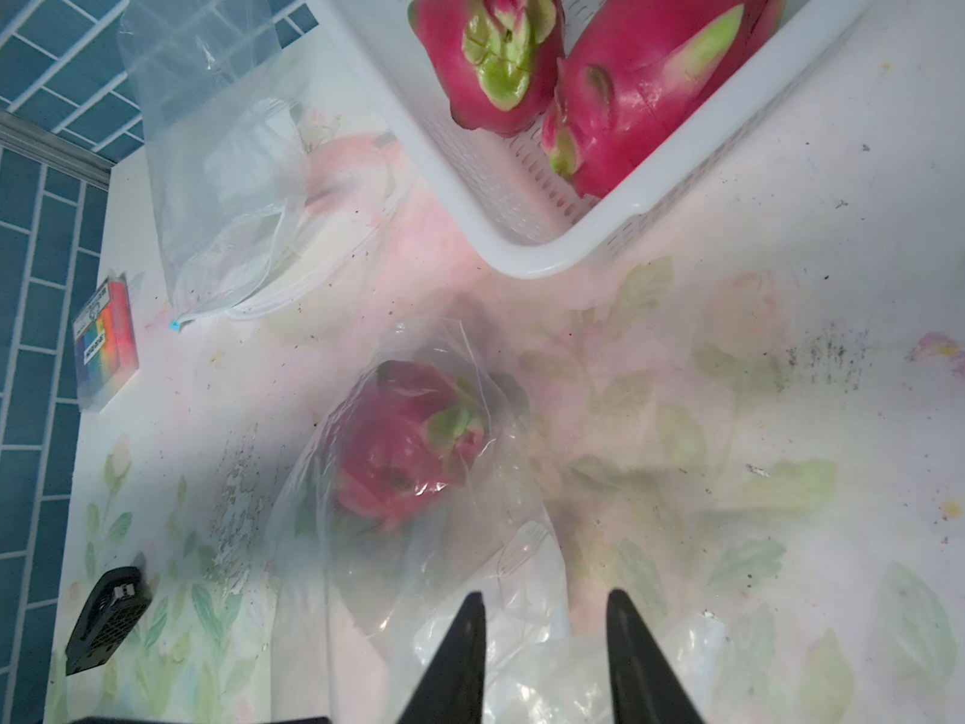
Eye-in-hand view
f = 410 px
The TCP must translate sideways to align with the dragon fruit @ (409, 451), by 7.9 cm to the left.
The forward offset of the dragon fruit @ (409, 451) from the gripper's fingertips along the gripper's axis is 14.1 cm.
